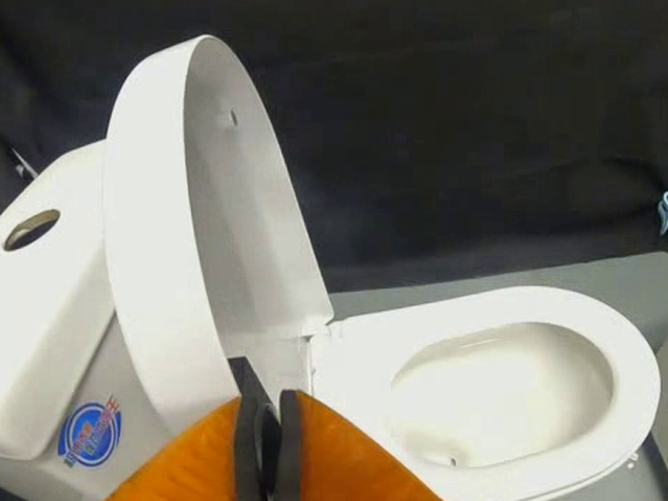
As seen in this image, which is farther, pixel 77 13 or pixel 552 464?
pixel 77 13

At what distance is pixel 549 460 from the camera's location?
40.1cm

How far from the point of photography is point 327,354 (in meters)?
0.553

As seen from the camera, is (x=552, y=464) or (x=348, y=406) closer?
(x=552, y=464)

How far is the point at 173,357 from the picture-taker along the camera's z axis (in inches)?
5.04

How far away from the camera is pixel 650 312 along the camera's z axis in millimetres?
1076

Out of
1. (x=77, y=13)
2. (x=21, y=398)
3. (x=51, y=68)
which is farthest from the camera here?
(x=51, y=68)

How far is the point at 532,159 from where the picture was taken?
104.8 cm

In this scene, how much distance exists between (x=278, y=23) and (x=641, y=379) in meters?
0.891

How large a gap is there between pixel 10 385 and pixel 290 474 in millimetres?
156

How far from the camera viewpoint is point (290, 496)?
8.9cm

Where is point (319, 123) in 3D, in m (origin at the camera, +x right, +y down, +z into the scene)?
(-0.027, -0.307, 0.949)

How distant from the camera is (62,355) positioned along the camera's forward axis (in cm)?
20.2

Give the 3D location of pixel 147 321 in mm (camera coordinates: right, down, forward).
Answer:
(-53, 25, 126)

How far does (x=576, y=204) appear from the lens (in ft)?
3.739

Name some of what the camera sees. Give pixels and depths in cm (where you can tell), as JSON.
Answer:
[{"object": "white cistern", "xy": [7, 329], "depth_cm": 19.8}, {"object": "toilet lid", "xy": [170, 212]}]

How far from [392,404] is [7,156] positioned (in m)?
0.906

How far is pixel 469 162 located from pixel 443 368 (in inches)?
24.42
